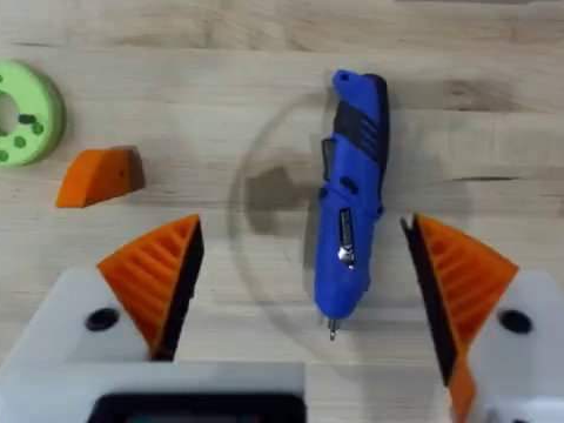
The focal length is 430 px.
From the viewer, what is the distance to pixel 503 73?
0.359 metres

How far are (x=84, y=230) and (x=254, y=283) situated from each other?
0.161m

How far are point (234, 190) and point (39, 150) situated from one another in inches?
6.50

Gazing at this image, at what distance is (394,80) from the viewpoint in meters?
0.363

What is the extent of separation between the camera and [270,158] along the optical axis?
0.378 meters

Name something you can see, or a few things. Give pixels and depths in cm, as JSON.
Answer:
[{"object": "blue screwdriver", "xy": [350, 187], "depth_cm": 34.0}]

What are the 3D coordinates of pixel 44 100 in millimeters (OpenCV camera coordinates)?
(-195, -91, 358)

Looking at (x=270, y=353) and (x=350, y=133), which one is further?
(x=270, y=353)

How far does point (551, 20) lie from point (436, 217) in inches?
7.53

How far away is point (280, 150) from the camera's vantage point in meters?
0.377

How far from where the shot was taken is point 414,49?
359mm

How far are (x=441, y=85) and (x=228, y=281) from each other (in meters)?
0.256

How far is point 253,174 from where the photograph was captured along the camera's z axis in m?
0.381

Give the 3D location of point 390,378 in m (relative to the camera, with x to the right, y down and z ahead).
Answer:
(0.103, 0.159, 0.406)

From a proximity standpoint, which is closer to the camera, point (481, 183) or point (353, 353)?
point (481, 183)

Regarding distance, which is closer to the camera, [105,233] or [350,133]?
[350,133]

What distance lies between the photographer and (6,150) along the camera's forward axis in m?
0.365

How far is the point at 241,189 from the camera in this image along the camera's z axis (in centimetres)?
38.3
